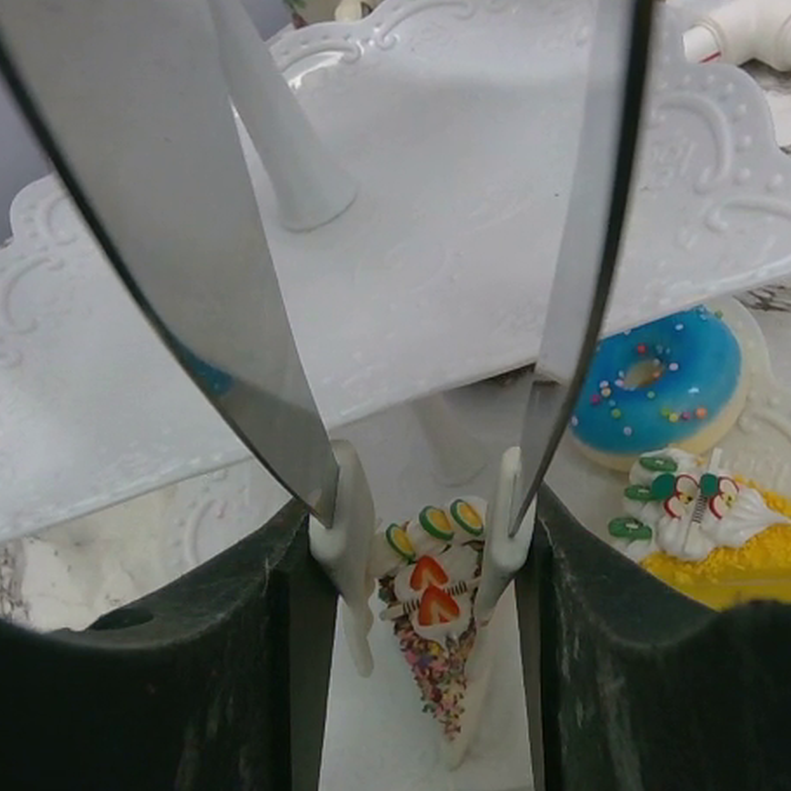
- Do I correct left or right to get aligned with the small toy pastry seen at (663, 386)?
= right
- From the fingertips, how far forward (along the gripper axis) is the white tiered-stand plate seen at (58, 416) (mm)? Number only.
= 13
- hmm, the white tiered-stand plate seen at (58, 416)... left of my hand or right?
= left
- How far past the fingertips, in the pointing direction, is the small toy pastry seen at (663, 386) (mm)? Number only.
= 67
